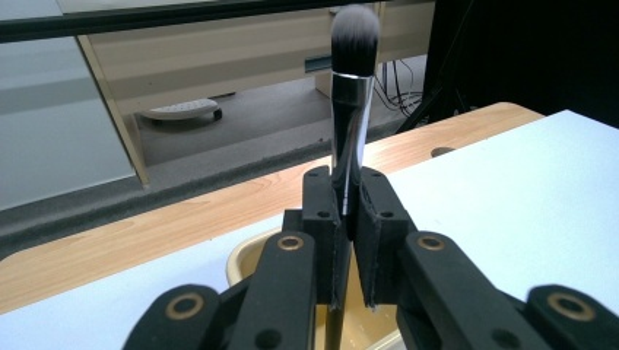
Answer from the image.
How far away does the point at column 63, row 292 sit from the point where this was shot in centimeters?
28.5 centimetres

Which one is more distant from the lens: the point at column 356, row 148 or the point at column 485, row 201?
The point at column 485, row 201

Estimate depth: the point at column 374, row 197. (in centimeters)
8.6 centimetres

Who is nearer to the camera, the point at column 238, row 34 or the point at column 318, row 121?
The point at column 238, row 34

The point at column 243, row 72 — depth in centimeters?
132.1 centimetres

